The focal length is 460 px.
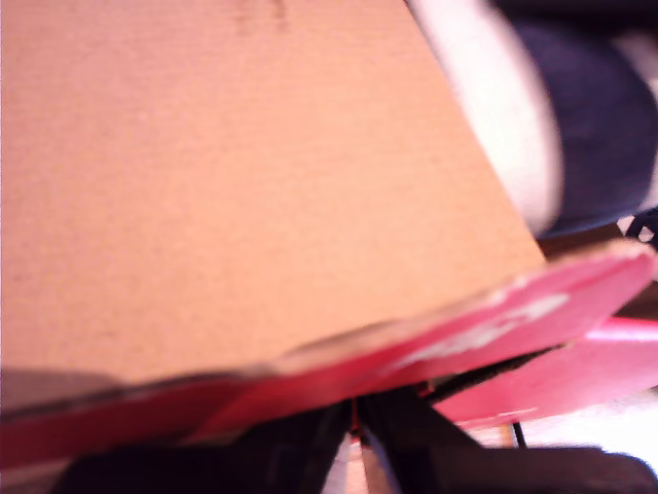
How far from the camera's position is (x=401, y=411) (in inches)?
3.55

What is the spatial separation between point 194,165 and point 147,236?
0.049 ft

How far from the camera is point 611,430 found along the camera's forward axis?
1.072ft

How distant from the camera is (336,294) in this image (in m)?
0.076

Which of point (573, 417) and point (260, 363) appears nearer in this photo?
point (260, 363)

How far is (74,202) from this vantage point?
0.245 ft

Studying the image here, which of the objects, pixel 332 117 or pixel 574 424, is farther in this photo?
pixel 574 424

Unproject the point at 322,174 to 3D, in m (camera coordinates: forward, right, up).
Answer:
(0.084, -0.003, 0.015)

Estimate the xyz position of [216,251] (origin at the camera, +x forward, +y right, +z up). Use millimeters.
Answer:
(75, -20, 1)

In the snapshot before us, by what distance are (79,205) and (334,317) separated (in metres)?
0.044

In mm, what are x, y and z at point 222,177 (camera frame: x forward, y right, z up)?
(80, -20, 14)

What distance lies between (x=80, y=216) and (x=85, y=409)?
3.0 cm

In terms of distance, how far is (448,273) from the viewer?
81 millimetres

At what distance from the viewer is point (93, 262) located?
0.071 metres

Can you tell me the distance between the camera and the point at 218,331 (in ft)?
0.231

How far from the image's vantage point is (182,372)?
67 mm

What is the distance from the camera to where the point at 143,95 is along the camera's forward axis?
0.084m

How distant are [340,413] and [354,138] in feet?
0.188

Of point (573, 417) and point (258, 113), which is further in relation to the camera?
point (573, 417)

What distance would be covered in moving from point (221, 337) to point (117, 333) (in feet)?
0.048

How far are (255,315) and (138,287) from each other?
1.8 centimetres
